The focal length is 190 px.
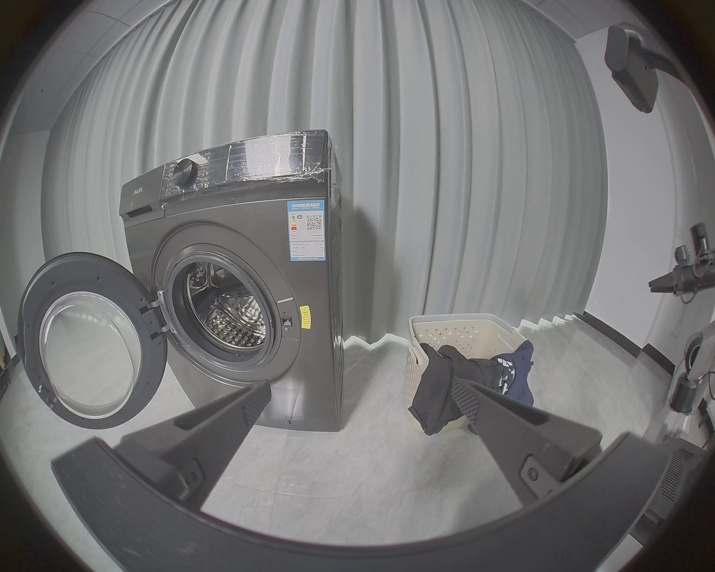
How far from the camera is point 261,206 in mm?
315

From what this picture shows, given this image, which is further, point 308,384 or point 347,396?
point 347,396

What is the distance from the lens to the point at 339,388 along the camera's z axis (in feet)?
1.72

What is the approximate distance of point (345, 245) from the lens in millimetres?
878

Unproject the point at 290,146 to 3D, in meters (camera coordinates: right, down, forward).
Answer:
(-0.114, -0.238, 0.281)

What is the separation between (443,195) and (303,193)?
2.639 feet

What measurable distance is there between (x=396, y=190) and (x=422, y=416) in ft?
2.97

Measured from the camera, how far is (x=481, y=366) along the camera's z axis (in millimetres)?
429

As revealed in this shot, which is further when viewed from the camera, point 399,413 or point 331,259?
point 399,413

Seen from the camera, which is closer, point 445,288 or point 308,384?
point 308,384

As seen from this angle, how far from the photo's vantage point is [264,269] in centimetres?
36.4

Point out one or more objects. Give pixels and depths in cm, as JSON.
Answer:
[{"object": "basket", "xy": [462, 331], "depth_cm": 68.3}, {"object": "drum", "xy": [227, 308], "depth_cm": 69.2}]

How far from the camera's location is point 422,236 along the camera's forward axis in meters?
0.87

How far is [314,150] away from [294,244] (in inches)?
6.68

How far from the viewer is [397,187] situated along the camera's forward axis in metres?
0.85

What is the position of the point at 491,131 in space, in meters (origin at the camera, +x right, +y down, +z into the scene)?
(0.668, -0.758, 0.672)

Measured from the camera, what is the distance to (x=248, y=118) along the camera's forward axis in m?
0.63

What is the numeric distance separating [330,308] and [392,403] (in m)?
0.56
